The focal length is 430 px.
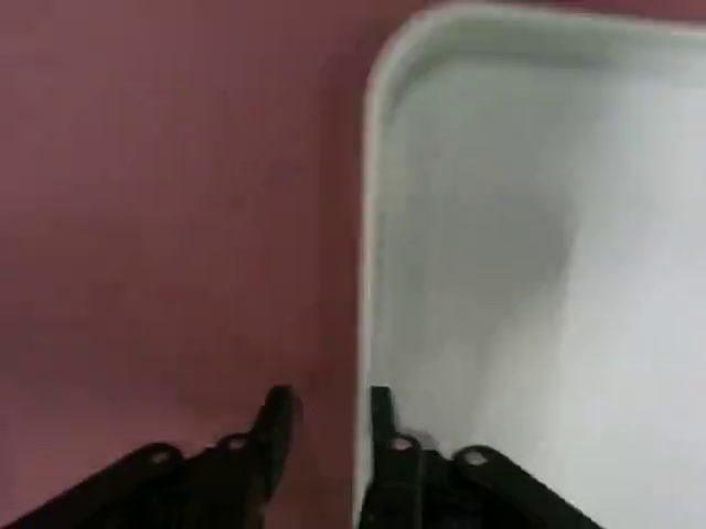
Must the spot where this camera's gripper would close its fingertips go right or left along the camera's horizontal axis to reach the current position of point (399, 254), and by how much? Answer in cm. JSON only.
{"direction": "right", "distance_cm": 2.4}

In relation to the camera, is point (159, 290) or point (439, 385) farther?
point (439, 385)

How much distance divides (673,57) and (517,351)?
0.404 feet

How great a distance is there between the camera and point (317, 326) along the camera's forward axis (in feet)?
0.527

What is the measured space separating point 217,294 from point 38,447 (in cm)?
8.5

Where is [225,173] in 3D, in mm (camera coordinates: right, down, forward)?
(-43, -32, 142)

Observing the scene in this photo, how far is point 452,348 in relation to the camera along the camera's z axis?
0.169 metres

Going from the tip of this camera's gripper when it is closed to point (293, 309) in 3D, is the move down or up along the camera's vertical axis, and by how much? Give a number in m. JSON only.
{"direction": "up", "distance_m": 0.037}

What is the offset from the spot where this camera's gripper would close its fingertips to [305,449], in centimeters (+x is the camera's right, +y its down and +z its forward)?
(-1.2, 2.1, 1.5)

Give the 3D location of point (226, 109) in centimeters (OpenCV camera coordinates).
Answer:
(-4.2, -5.2, 13.8)

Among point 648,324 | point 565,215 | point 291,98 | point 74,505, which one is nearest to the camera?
point 74,505

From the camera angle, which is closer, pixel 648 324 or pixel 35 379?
pixel 35 379

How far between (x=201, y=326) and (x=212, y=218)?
39 millimetres

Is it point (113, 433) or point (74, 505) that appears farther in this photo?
point (113, 433)

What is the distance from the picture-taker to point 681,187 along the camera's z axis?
0.578ft

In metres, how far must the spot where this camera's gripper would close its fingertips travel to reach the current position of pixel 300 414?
0.018

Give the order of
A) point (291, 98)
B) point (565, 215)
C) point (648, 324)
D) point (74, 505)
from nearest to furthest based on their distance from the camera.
point (74, 505)
point (291, 98)
point (565, 215)
point (648, 324)

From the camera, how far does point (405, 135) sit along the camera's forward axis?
143 mm

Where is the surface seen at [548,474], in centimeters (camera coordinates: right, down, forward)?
(8.9, 9.4, 19.5)

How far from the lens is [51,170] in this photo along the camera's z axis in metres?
0.133

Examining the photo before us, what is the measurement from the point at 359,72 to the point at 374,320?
86 millimetres

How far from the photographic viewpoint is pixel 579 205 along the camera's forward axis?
169mm

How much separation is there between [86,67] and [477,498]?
0.160 m

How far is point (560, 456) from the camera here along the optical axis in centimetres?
19.6

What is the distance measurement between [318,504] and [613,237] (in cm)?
16.5

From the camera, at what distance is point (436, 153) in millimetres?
147

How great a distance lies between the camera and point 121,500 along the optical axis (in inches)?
3.50
